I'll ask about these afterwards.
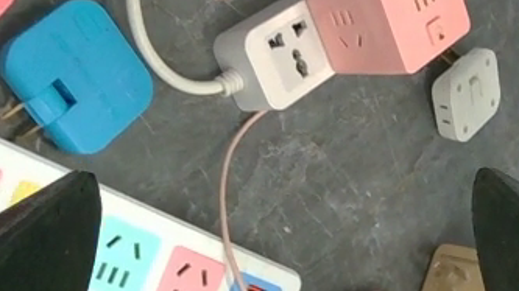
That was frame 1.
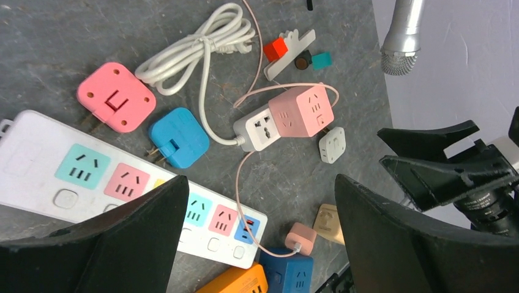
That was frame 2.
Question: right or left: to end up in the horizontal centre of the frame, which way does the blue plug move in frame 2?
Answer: right

